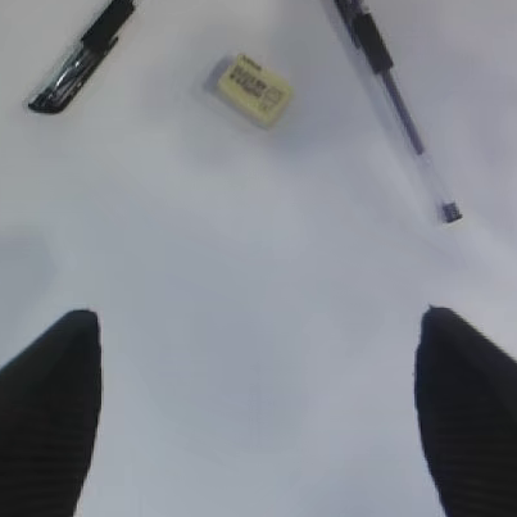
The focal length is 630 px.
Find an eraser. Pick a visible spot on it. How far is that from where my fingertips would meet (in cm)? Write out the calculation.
Where the fingertips would meet: pixel (260, 355), depth ~ 12.0 cm
Eraser: pixel (252, 90), depth ~ 29.5 cm
Ahead = object depth - fingertip depth = 29.5 - 12.0 = 17.5 cm
Right of the fingertips ~ 0.0 cm
Down from the fingertips ~ -7.8 cm
Total distance = sqrt(ahead**2 + right**2 + down**2) = sqrt(17.5**2 + 0.0**2 + (-7.8)**2) = 19.2 cm
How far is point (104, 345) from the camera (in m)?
0.28
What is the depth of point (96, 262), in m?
0.28
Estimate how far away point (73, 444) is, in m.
0.10
